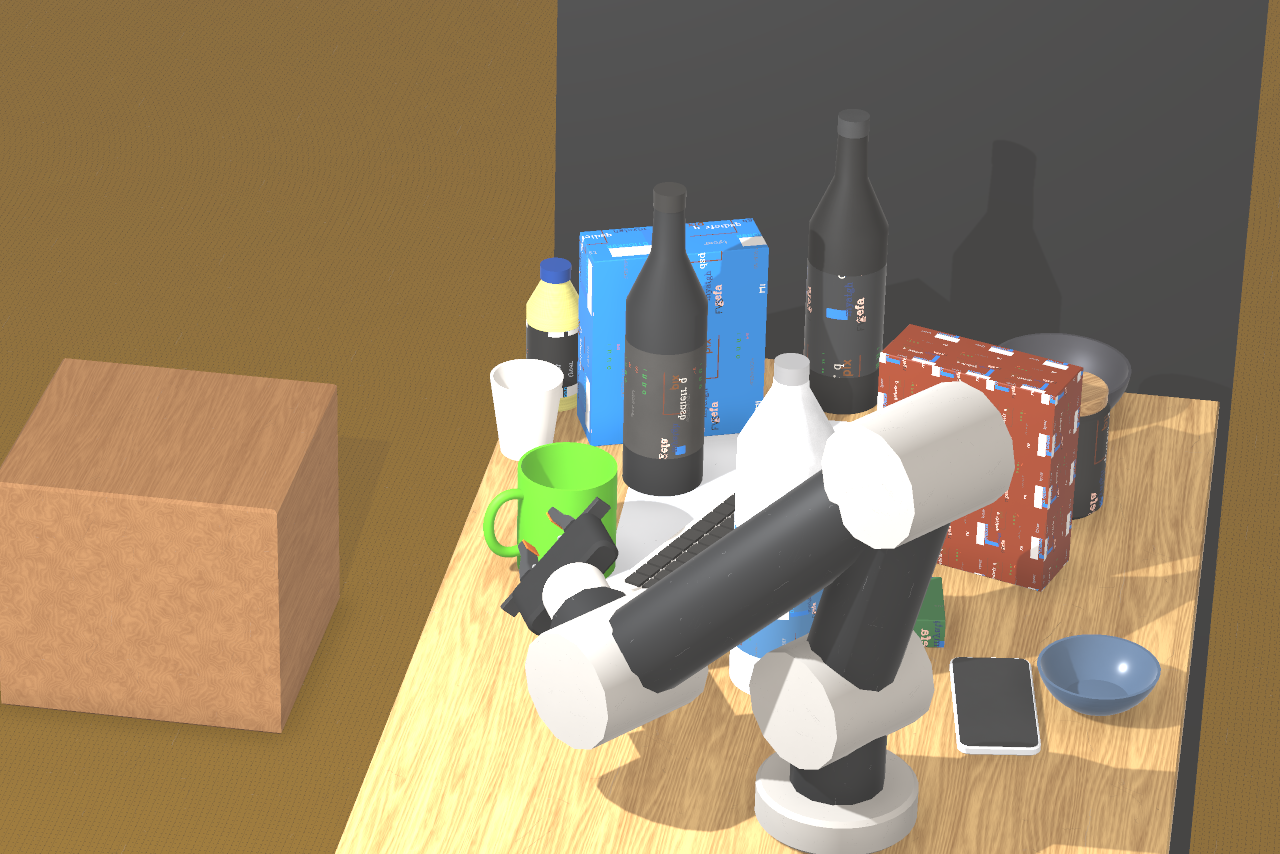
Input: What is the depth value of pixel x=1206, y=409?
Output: 4.52 m
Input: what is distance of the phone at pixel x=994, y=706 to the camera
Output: 4.02 m
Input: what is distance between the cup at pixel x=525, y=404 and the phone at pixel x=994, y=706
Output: 0.60 m
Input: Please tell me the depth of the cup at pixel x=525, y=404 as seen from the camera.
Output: 4.36 m
